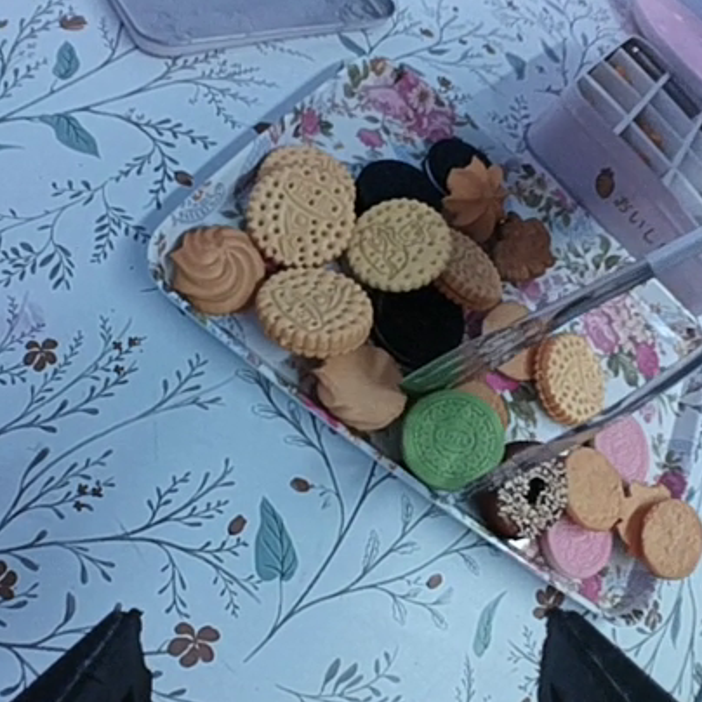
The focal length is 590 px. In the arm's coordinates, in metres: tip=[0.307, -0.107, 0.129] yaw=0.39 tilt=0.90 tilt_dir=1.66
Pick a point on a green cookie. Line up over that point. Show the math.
Green cookie: at (454, 437)
Going straight down, the gripper lands at: (224, 610)
Offset right in the image ≈ 0.089 m
Offset up in the image ≈ 0.071 m
Image right, in the arm's axes = (cos(yaw), sin(yaw)) = (cos(0.39), sin(0.39)) = (0.925, 0.380)
Image up, in the arm's axes = (-sin(yaw), cos(yaw)) = (-0.380, 0.925)
Move = offset right * image right + offset up * image up = 0.089 * (0.925, 0.380) + 0.071 * (-0.380, 0.925) = (0.055, 0.099) m
New position = tip + move = (0.307, -0.107) + (0.055, 0.099) = (0.362, -0.008) m
Distance to move = sqrt(0.055^2 + 0.099^2) = 0.113 m
Lined up before the move (within 0.02 m)? 0.113 >= 0.02, so no
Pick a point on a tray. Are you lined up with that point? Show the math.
Tray: at (376, 110)
Going straight down, the gripper lands at: (224, 610)
Offset right in the image ≈ 0.067 m
Offset up in the image ≈ 0.265 m
Image right, in the arm's axes = (cos(yaw), sin(yaw)) = (cos(0.39), sin(0.39)) = (0.925, 0.380)
Image up, in the arm's axes = (-sin(yaw), cos(yaw)) = (-0.380, 0.925)
Move = offset right * image right + offset up * image up = 0.067 * (0.925, 0.380) + 0.265 * (-0.380, 0.925) = (-0.039, 0.271) m
New position = tip + move = (0.307, -0.107) + (-0.039, 0.271) = (0.268, 0.164) m
Distance to move = sqrt((-0.039)^2 + 0.271^2) = 0.274 m
Lined up (within 0.02 m)? 0.274 >= 0.02, so no
